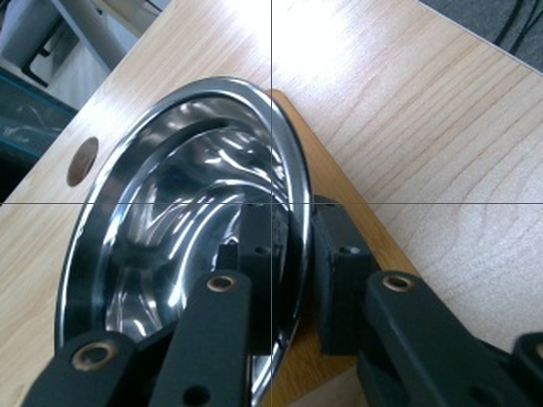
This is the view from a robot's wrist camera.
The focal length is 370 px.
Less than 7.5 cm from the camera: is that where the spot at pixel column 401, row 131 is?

no

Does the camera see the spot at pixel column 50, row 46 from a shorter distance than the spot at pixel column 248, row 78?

no

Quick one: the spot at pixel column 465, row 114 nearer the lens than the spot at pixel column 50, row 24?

yes

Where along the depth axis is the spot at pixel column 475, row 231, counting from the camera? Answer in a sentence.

The depth of the spot at pixel column 475, row 231 is 11.9 cm.

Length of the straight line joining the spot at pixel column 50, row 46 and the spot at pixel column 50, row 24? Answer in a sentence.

Between the spot at pixel column 50, row 46 and the spot at pixel column 50, row 24, the distance is 54.7 cm.

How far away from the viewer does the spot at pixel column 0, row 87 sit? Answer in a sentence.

Along the camera's viewing axis, the spot at pixel column 0, row 87 is 148.8 cm out.

